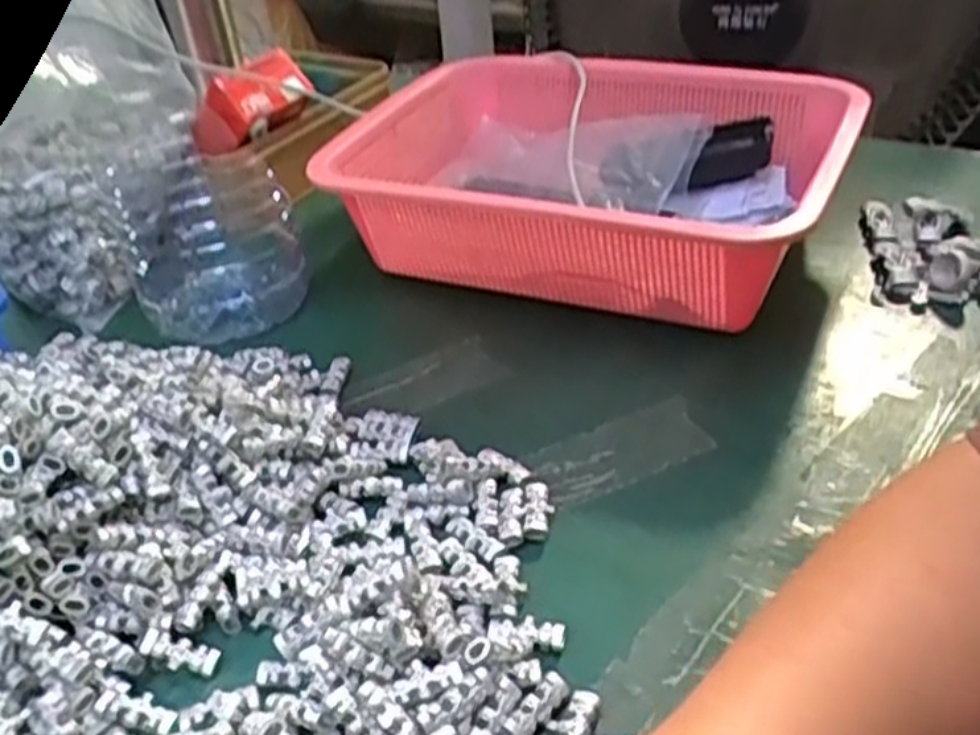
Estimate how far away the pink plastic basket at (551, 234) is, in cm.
60.2
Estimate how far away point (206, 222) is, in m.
0.576
